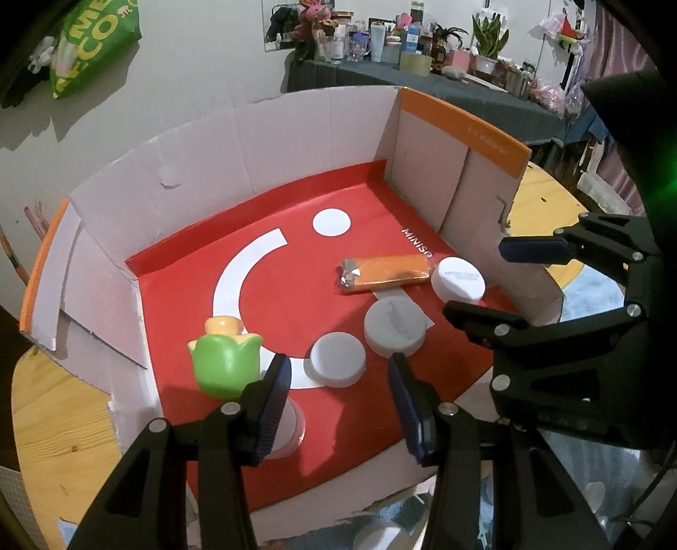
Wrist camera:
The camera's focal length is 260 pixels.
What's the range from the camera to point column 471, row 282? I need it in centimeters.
About 16.3 centimeters.
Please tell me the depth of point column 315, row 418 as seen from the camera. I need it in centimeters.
About 13.4 centimeters.
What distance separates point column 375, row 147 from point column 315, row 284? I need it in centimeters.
About 14.1 centimeters.
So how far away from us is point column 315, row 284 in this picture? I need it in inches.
About 7.3 inches.
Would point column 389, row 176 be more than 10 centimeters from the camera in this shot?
Yes.
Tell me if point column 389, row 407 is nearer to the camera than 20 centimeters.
Yes.
